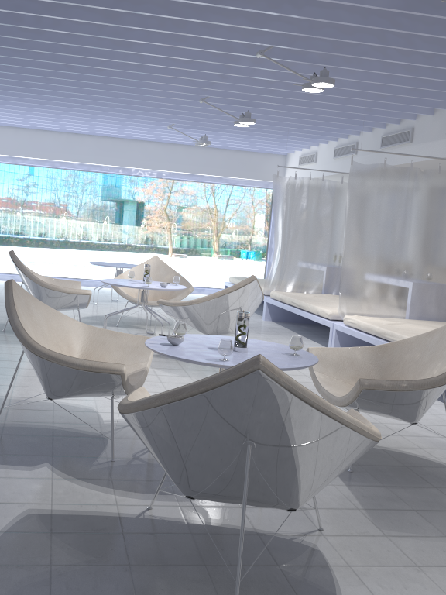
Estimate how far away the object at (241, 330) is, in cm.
325.8
